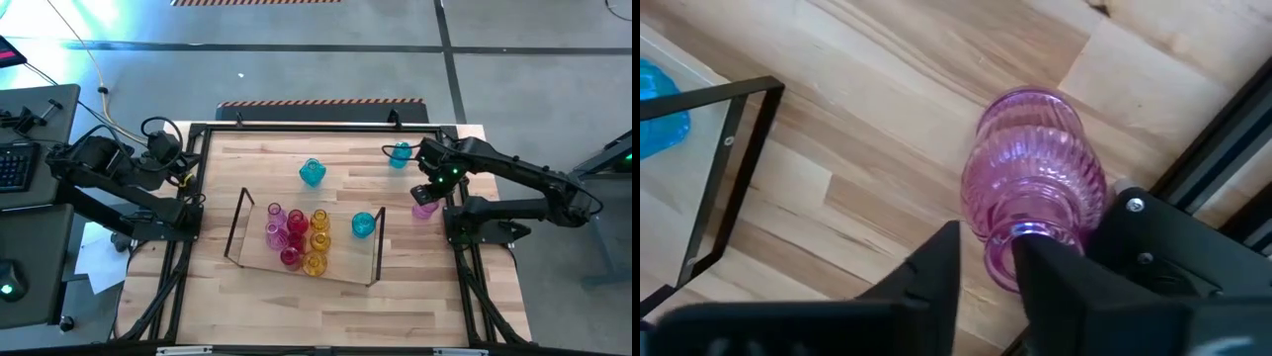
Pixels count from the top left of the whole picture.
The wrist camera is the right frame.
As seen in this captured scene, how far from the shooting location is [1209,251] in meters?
0.196

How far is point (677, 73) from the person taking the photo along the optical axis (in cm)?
18.4

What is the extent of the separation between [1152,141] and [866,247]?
0.230 m

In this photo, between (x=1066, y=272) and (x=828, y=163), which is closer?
(x=1066, y=272)

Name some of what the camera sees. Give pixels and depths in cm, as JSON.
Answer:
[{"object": "pink vase", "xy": [1041, 192], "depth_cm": 10.2}]

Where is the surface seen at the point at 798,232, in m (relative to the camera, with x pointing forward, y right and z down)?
(0.281, -0.144, 0.047)

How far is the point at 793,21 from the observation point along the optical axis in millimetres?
206

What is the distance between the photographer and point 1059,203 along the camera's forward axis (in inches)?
3.98

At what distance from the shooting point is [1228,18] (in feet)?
0.554

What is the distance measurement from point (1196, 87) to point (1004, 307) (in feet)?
0.697

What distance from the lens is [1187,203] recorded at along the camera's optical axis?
19.3cm

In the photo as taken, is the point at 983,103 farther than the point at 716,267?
No

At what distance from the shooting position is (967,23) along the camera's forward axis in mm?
190

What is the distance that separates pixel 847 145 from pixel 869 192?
0.040 m

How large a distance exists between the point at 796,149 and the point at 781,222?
0.246 feet

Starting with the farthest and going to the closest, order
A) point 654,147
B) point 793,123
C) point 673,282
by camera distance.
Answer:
point 673,282
point 793,123
point 654,147

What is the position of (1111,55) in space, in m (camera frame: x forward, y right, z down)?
(0.185, 0.087, -0.071)

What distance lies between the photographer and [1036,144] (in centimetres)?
11.4
